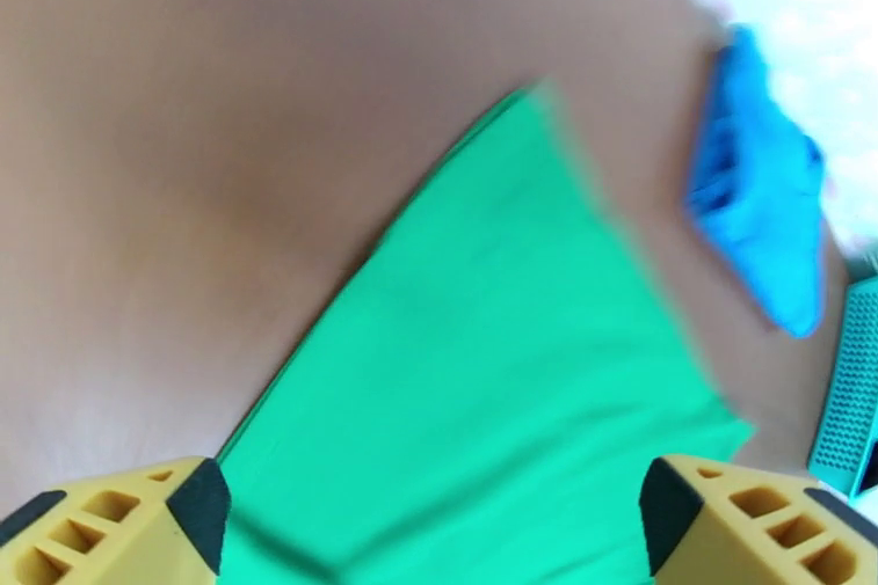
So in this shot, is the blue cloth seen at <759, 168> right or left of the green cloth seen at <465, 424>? right
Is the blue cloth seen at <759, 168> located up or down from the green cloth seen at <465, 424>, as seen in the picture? up
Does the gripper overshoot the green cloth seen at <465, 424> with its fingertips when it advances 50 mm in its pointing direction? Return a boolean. false
